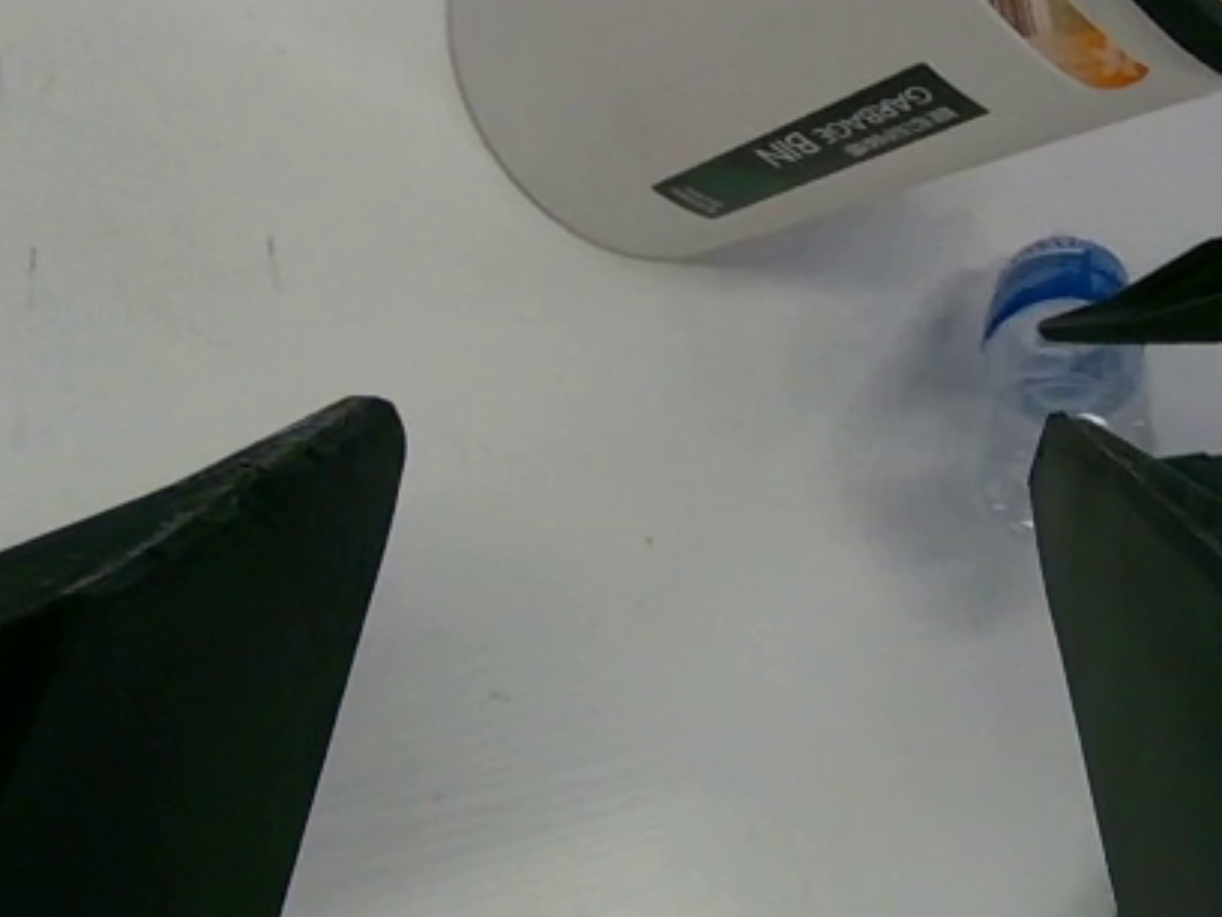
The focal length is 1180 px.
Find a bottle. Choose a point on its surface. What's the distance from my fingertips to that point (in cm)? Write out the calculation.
Where the fingertips would meet: at (709, 436), depth ≈ 14.9 cm
Bottle: at (1034, 376), depth ≈ 45.5 cm
Forward = object depth - fingertip depth = 45.5 - 14.9 = 30.6 cm
Right of the fingertips ≈ 11.3 cm
Down from the fingertips ≈ 1.1 cm
Straight-line distance = sqrt(forward^2 + right^2 + down^2) = sqrt(30.6^2 + 11.3^2 + 1.1^2) = 32.6 cm
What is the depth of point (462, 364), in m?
0.39
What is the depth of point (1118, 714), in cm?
11.5
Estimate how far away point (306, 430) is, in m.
0.13
